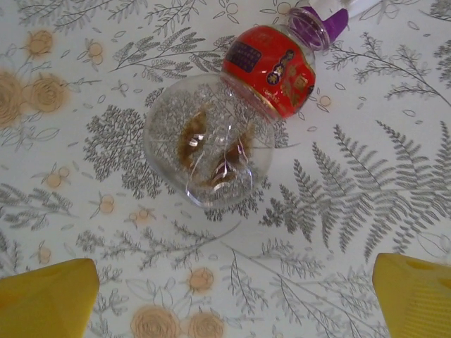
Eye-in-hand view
At full length, the red label located at column 263, row 58 measures close to 52 millimetres.
The real width of the red label located at column 263, row 58 is roughly 33 millimetres.
Of the bottle located at column 208, row 130 and the red label located at column 263, row 58, the camera is closer to the red label.
